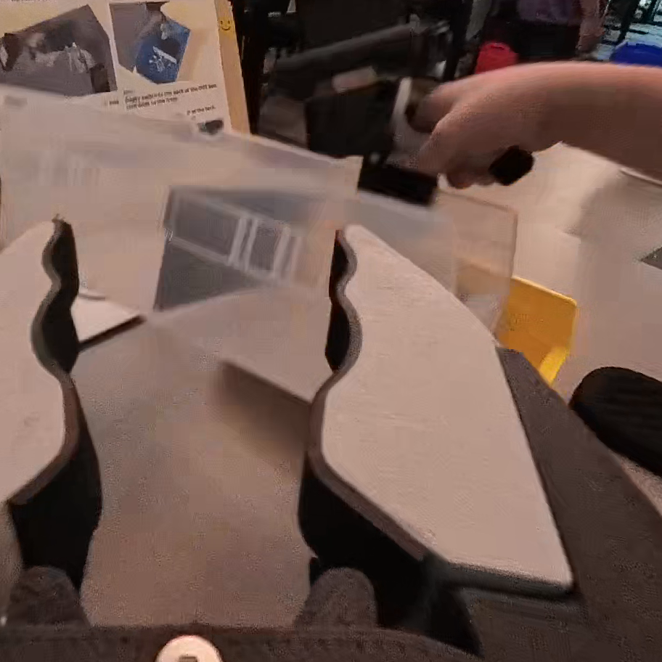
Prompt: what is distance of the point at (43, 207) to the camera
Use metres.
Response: I'd say 0.306 m.

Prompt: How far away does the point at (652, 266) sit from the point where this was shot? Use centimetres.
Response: It's 98.0 cm away.

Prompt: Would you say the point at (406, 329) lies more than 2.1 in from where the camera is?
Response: yep

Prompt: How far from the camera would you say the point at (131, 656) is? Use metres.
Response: Roughly 0.052 m.

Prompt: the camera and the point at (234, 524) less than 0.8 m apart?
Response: yep

